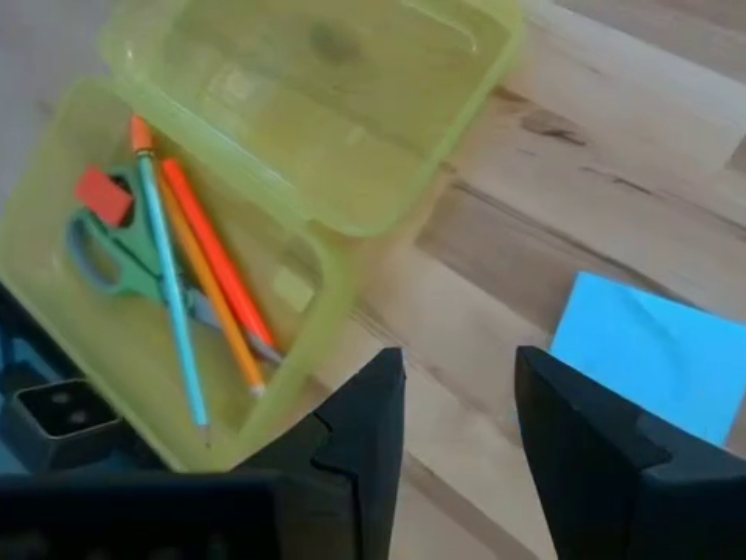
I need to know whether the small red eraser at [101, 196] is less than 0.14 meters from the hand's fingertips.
No
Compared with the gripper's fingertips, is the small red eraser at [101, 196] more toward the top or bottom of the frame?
Top
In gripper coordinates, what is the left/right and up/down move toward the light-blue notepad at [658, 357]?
Right: 0.090 meters / down: 0.049 meters
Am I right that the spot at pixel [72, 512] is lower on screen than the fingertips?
Yes
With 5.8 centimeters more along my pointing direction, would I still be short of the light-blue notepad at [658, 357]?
Yes
